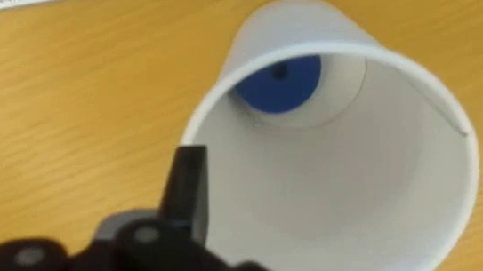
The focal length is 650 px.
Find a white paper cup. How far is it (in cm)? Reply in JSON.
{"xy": [343, 175], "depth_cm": 25.9}
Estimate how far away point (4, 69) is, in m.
0.29
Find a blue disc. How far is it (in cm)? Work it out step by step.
Location: (280, 86)
Edge pixels: (243, 100), (320, 74)
Size in the image = √((320 - 243)² + (100 - 74)²) = 81 px
Physical size ≈ 3.6 cm
Distance = focal length · physical size / size in the image = 650 · 3.6 / 81 = 28.9 cm
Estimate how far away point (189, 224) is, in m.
0.12
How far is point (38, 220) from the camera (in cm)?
32.0
